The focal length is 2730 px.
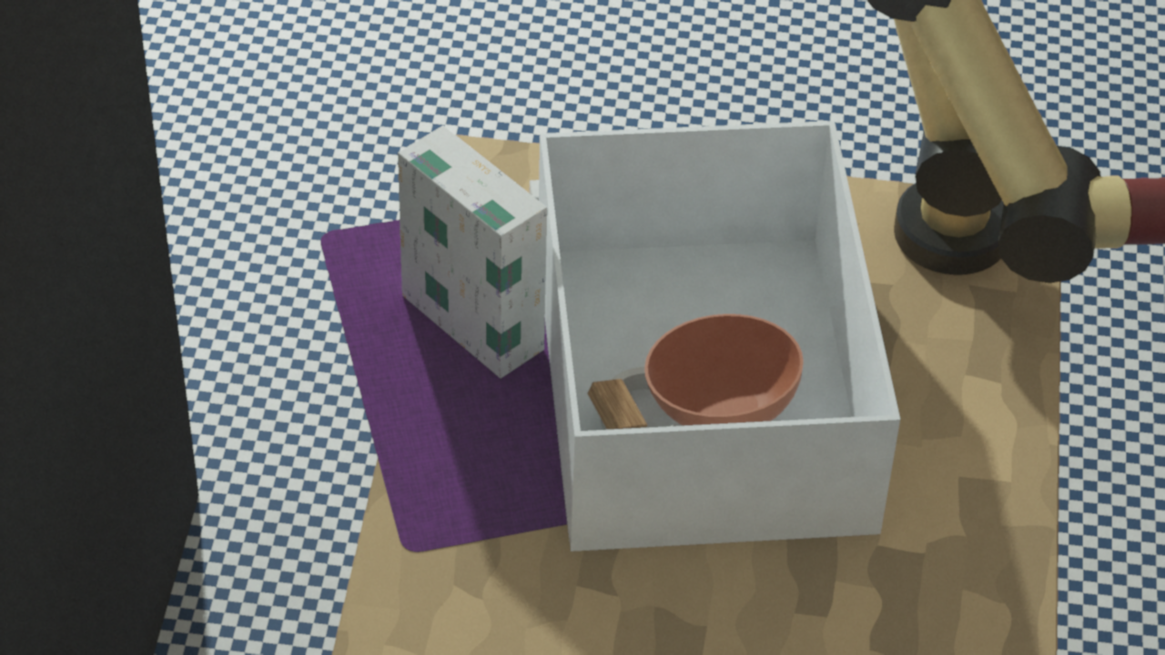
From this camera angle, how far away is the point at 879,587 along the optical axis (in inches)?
102.05

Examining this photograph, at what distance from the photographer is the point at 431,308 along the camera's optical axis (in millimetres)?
2794

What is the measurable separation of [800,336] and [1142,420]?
1.028 metres

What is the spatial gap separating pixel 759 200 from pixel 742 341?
0.192 metres

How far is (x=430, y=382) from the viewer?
2750 mm

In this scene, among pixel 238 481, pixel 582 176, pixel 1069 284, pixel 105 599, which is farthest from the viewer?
pixel 1069 284

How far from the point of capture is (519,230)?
262.1 cm

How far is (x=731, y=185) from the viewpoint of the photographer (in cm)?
282.4

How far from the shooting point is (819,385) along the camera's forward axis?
9.047 feet

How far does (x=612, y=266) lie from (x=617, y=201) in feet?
0.247

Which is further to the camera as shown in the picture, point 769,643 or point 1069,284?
point 1069,284

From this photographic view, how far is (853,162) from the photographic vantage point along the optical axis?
3999 millimetres

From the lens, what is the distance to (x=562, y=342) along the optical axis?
8.493 feet

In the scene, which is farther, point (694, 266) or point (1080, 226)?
point (694, 266)

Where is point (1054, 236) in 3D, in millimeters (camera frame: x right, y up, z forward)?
(460, 89, 2662)

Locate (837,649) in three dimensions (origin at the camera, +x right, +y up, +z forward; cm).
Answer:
(23.8, -29.9, 254.2)

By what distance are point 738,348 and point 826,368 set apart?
106 millimetres
